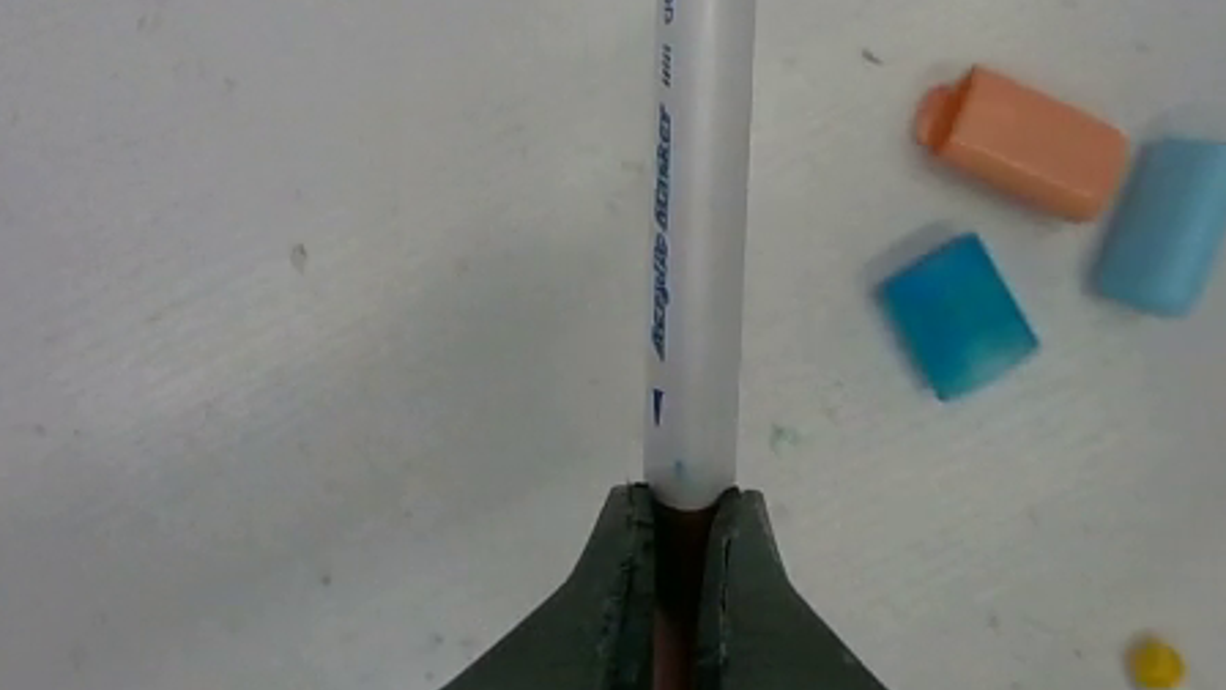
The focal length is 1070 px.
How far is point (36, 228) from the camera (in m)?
0.220
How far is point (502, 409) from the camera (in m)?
0.237
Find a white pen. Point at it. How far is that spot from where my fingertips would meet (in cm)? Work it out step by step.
Where the fingertips would meet: pixel (710, 505), depth ≈ 14.8 cm
White pen: pixel (699, 157), depth ≈ 12.5 cm
Forward = object depth - fingertip depth = 12.5 - 14.8 = -2.3 cm
Right of the fingertips ≈ 0.0 cm
Down from the fingertips ≈ -4.4 cm
Straight-line distance = √(forward² + right² + down²) = √((-2.3)² + 0.0² + (-4.4)²) = 5.0 cm
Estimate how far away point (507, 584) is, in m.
0.241
